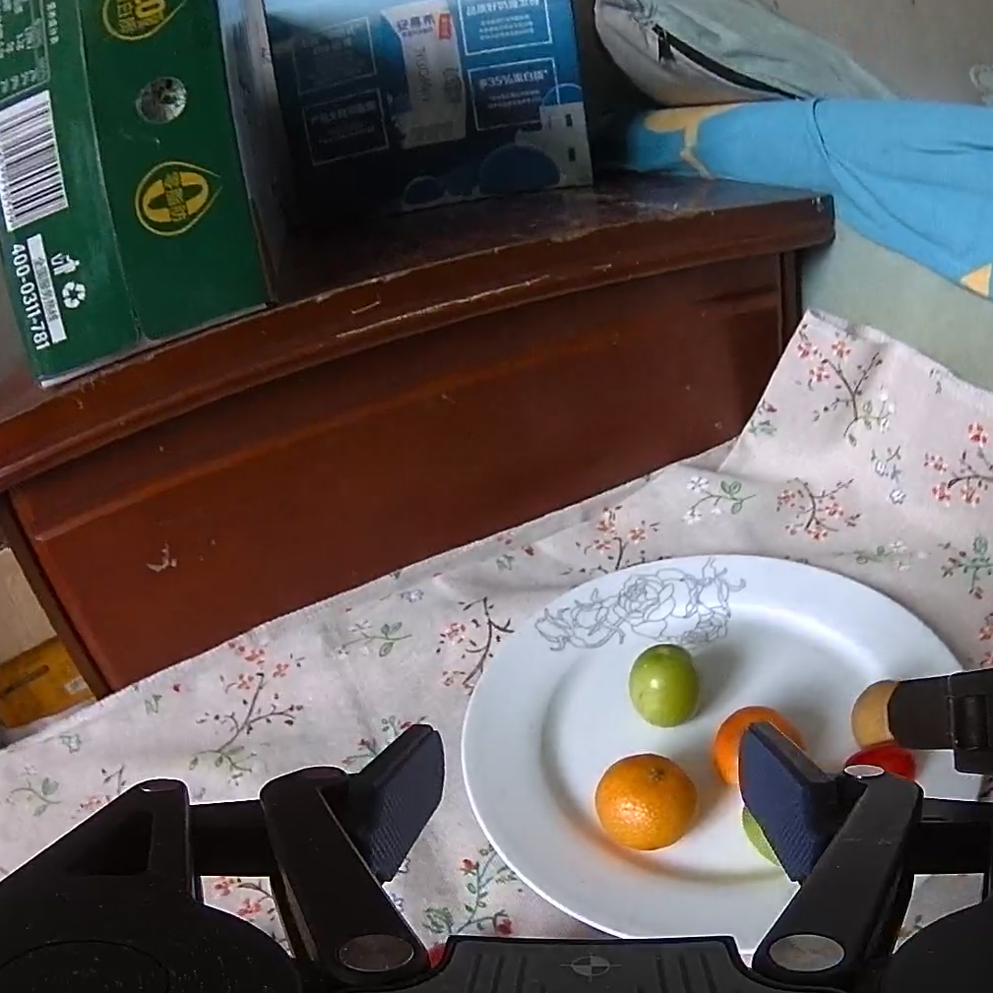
Operator: What's the as-the-crow-flies distance from the blue box at <419, 17> to the white plate at <796, 639> (inches)? Leave out the unit.
Robot: 19.6
Operator: Planning a pinch grasp on the green fruit at <665, 688>: how wide is it (inches)? Leave out the unit.
Robot: 1.1
Operator: I'd like the distance from the camera to the green fruit at <665, 688>. Report lengths in inches. Leave out the unit.
Robot: 10.9
